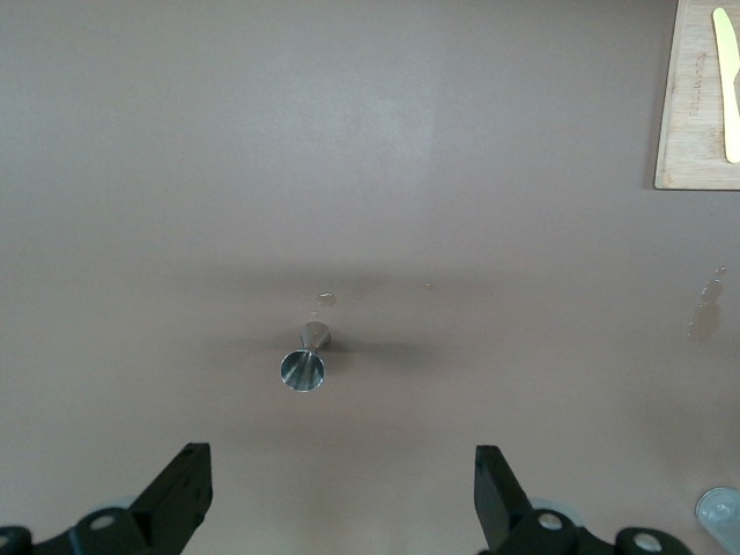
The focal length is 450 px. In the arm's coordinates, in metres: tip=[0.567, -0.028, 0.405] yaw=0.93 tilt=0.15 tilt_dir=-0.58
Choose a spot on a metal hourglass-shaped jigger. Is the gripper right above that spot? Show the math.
Metal hourglass-shaped jigger: at (304, 364)
Going straight down, the gripper lands at: (362, 253)
Error right in the picture ≈ -0.064 m
Error up in the picture ≈ -0.100 m
Picture right, in the arm's axes = (cos(yaw), sin(yaw)) = (cos(0.93), sin(0.93)) = (0.598, 0.802)
Picture up, in the arm's axes = (-sin(yaw), cos(yaw)) = (-0.802, 0.598)
Move = error right * picture right + error up * picture up = -0.064 * (0.598, 0.802) + (-0.100) * (-0.802, 0.598) = (0.042, -0.111) m
Target = tip + move = (0.567, -0.028) + (0.042, -0.111) = (0.609, -0.139) m
Distance to move = sqrt(0.042^2 + (-0.111)^2) = 0.119 m
Lined up (within 0.02 m)? 0.119 >= 0.02, so no
